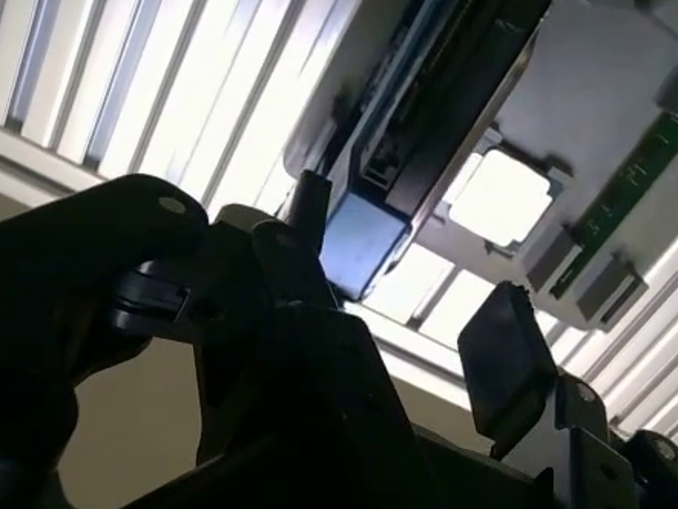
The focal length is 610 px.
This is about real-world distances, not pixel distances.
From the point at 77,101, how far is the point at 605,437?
0.979ft

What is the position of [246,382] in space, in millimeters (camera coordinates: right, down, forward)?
(-14, 20, 92)

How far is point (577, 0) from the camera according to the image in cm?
27.2

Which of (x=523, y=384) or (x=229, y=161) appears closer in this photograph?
(x=523, y=384)

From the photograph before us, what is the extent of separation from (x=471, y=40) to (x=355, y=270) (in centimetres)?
6.7

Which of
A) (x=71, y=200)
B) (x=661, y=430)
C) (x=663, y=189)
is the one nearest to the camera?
(x=71, y=200)

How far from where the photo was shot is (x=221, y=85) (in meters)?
0.308

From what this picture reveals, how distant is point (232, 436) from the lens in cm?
9.1

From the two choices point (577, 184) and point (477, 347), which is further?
point (577, 184)

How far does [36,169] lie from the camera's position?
0.335m

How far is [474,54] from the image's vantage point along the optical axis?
5.79 inches

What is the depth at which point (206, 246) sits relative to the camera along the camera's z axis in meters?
0.102

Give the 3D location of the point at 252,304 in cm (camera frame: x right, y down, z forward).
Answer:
(-1.4, 0.8, 10.1)

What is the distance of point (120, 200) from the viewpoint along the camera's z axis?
0.097 meters

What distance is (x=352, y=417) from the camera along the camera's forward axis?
0.073m

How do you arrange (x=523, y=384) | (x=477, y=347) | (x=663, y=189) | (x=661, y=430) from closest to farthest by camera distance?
(x=523, y=384) < (x=477, y=347) < (x=663, y=189) < (x=661, y=430)

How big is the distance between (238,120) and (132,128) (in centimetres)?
5.4

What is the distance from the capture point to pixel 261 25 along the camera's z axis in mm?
294

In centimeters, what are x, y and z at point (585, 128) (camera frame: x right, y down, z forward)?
(12.3, -6.3, 29.6)

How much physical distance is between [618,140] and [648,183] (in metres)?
0.030

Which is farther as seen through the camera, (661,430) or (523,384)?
(661,430)

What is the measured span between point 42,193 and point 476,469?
31.7cm

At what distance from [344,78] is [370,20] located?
2.9 centimetres
